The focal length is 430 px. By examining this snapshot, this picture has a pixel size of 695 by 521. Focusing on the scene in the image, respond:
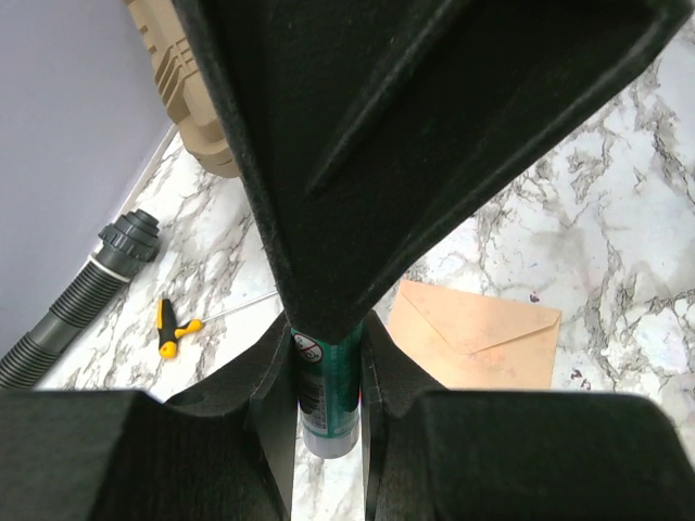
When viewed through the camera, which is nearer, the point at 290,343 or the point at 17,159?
the point at 290,343

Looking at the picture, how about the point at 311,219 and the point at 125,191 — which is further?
the point at 125,191

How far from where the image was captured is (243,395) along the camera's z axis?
77 millimetres

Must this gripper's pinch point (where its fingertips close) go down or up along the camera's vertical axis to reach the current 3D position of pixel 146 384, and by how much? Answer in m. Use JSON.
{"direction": "down", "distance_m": 0.119}

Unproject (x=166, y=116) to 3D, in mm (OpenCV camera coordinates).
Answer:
(-303, -245, 694)

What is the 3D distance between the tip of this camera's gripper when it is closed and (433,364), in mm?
291

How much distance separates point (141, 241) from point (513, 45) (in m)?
0.552

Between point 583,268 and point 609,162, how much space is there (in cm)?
13.7

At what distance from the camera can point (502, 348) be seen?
1.330 feet

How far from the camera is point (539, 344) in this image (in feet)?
1.310

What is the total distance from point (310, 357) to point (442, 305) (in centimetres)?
34.3

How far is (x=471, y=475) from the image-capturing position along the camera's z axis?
3.1cm

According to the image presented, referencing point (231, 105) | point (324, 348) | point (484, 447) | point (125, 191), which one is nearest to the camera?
point (484, 447)

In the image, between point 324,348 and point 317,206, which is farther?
point 324,348

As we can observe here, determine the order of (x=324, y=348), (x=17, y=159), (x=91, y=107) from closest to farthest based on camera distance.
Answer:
(x=324, y=348), (x=17, y=159), (x=91, y=107)

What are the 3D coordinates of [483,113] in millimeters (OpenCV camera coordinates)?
(21, -24, 68)

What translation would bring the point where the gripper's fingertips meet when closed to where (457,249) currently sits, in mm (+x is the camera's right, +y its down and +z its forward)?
(123, -37, 317)

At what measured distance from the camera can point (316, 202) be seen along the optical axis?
78mm

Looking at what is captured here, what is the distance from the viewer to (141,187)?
64.7 cm

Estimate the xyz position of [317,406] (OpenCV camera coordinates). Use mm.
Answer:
(-10, 42, 125)

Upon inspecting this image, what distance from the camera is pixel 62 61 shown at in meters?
0.542

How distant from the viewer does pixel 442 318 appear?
0.433m

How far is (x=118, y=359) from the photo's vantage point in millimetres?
515

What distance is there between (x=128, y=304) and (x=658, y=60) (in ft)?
2.383

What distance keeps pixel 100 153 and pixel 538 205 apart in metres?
0.592

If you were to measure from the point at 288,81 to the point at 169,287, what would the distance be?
53.1cm

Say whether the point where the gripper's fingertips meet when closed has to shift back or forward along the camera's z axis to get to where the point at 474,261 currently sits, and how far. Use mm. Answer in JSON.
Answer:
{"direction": "forward", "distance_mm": 306}
